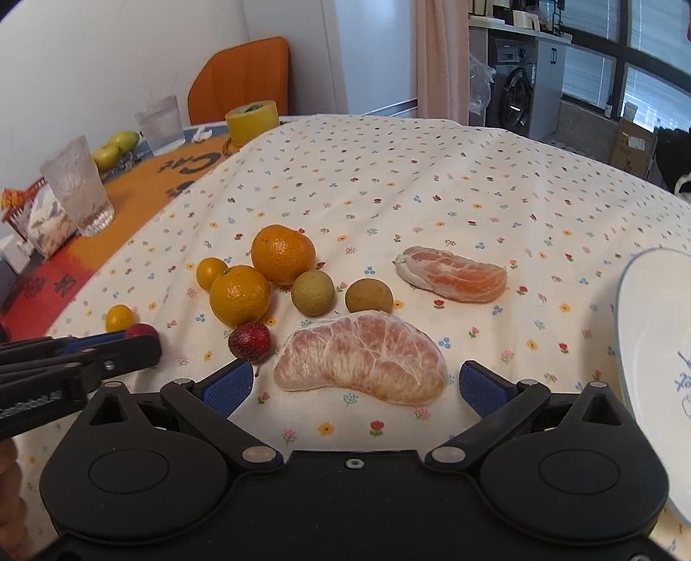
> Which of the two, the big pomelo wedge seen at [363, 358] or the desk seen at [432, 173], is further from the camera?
desk
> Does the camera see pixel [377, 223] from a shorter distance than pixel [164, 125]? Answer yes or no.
Yes
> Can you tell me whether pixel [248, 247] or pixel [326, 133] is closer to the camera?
pixel [248, 247]
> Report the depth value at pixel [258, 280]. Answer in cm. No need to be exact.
19
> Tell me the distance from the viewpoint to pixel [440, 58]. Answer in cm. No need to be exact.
90
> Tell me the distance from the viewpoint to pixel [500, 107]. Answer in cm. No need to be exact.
134
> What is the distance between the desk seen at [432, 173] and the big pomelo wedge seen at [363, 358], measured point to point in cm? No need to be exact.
21
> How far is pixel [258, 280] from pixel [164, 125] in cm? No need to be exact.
49
